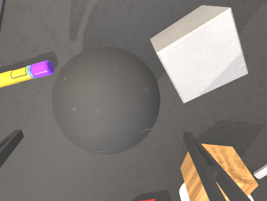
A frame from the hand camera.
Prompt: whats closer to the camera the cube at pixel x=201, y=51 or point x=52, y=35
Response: The cube at pixel x=201, y=51.

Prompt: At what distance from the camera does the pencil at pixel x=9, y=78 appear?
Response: 10.1 cm.

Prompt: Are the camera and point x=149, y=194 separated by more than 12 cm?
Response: Yes.

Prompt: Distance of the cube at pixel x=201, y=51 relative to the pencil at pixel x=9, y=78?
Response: 11.5 cm.

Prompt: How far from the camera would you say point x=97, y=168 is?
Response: 16.5 cm.

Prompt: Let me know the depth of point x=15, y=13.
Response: 8.9 cm.

